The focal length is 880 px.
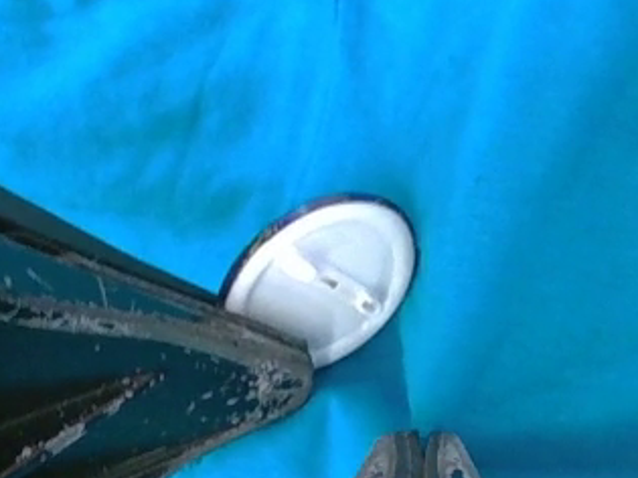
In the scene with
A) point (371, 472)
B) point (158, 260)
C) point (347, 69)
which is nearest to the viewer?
point (371, 472)

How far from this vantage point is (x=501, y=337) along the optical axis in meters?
0.151

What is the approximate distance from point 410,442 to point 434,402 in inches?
0.85

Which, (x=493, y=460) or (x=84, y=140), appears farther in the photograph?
(x=84, y=140)

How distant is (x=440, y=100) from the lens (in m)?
0.166

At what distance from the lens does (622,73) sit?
14.7cm

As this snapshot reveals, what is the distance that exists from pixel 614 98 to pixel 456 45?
0.109 ft

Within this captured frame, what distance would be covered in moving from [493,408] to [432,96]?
6.0cm

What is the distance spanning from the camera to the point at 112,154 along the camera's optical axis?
8.36 inches

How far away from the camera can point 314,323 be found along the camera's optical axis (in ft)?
0.542

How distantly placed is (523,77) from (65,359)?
8.8 cm

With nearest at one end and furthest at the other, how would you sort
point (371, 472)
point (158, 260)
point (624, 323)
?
point (371, 472)
point (624, 323)
point (158, 260)

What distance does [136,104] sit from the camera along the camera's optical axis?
0.692 feet

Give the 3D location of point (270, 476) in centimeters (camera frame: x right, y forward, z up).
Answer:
(-1.0, 17.9, -4.9)

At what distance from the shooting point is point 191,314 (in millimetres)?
147

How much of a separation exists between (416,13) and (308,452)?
0.292ft

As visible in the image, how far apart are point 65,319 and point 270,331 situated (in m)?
0.047

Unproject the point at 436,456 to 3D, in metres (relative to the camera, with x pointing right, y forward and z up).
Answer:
(0.017, 0.126, -0.032)

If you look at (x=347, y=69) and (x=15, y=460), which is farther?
(x=347, y=69)

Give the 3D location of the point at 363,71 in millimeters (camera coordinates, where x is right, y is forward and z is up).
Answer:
(10, 180, 33)

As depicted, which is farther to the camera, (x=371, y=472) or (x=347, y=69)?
(x=347, y=69)

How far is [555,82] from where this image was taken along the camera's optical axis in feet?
0.494

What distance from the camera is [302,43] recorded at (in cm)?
19.5
